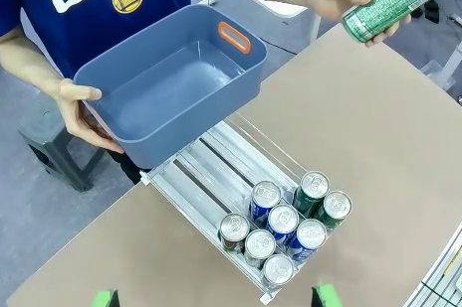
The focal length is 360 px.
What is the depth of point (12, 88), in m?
2.057
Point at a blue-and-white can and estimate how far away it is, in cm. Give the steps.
Position in the image: (311, 234)
Edges: (297, 231), (316, 250)
Span in pixels = sqrt((316 - 297)**2 + (250 - 231)**2) = 27 px
True span ~ 4.6 cm
Distance from the camera = focal length * true span / span in pixels = 360 * 4.6 / 27 = 61.3 cm
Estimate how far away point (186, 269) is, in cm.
71.0
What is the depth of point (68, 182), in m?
1.784
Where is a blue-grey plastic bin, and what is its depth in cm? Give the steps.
Position in the image: (173, 79)
Edges: (104, 126), (244, 29)
Span in pixels = sqrt((244 - 104)**2 + (126 - 29)**2) = 170 px
True span ~ 29.1 cm
Distance from the camera = focal length * true span / span in pixels = 360 * 29.1 / 170 = 61.6 cm
